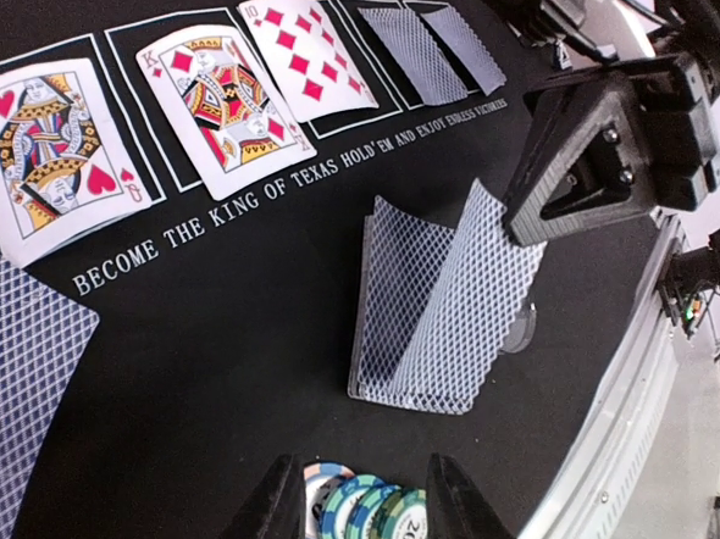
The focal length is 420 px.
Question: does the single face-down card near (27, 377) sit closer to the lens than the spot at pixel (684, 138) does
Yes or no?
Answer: Yes.

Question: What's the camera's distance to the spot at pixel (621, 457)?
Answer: Approximately 29.2 cm.

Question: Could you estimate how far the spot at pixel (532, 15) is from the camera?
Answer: Approximately 14.6 cm.

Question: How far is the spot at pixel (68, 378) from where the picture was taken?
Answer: Approximately 10.4 cm.

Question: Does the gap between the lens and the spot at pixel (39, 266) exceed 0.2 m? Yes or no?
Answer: No.

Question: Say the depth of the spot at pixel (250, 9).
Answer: Approximately 19.4 cm.

